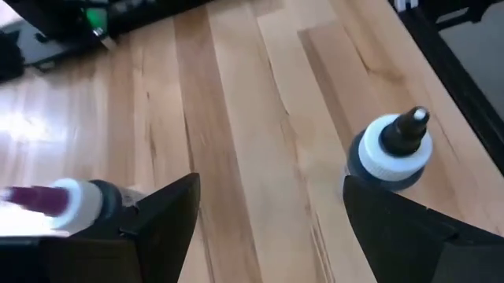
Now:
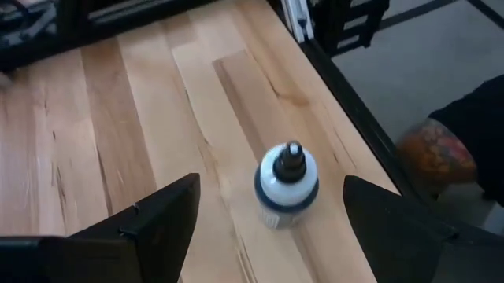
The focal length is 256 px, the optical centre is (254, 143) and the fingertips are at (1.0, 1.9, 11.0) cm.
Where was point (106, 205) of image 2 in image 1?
[189, 164]
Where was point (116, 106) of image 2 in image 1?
[201, 71]
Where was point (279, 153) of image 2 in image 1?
[394, 121]
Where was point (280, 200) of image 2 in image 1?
[382, 174]
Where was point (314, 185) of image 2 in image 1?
[426, 161]
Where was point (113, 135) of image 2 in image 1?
[197, 100]
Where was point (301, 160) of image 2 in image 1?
[423, 129]
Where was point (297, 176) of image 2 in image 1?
[412, 147]
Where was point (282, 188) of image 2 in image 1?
[387, 160]
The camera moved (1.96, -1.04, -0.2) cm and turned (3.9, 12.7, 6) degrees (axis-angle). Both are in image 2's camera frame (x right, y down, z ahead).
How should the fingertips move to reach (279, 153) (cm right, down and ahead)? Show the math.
In image 1: (394, 121)
Lens distortion: small
Corrected for the turn = (394, 121) rotated by (-3.9, -12.7, -6) degrees = (325, 129)
Shift in x = 325 - 279 = 46 px
Pixels from centre = 325 - 254 = 71 px
Depth = (focal length · move right - pixels from centre · move ahead) / shift = (256 · 1.96 - 71 · (-0.2)) / 46 = (501.76 - (-14.2)) / 46 = 515.96 / 46 = 11.2 cm
Right of the camera = (x - centre x) · depth / focal length = (279 - 254) · 11.2 / 256 = 1.1 cm
Down from the camera = (y - centre y) · depth / focal length = (153 - 143) · 11.2 / 256 = 0.4 cm
Offset = (right, down, depth) - fingertips = (1.1, 0.4, 11.2) - (1.0, 1.9, 11.0) = (0.1, -1.5, 0.2) cm
Between the fingers? maybe
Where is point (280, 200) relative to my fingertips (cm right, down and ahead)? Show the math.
In image 1: (382, 174)
Lens distortion: small
Corrected for the turn = (382, 174) rotated by (-3.9, -12.7, -6) degrees = (321, 179)
Shift in x = 321 - 280 = 41 px
Pixels from centre = 321 - 254 = 67 px
Depth = (focal length · move right - pixels from centre · move ahead) / shift = (256 · 1.96 - 67 · (-0.2)) / 41 = (501.76 - (-13.4)) / 41 = 515.16 / 41 = 12.6 cm
Right of the camera = (x - centre x) · depth / focal length = (280 - 254) · 12.6 / 256 = 1.3 cm
Down from the camera = (y - centre y) · depth / focal length = (200 - 143) · 12.6 / 256 = 2.8 cm
Offset = (right, down, depth) - fingertips = (1.3, 2.8, 12.6) - (1.0, 1.9, 11.0) = (0.3, 0.9, 1.6) cm
Between the fingers? maybe
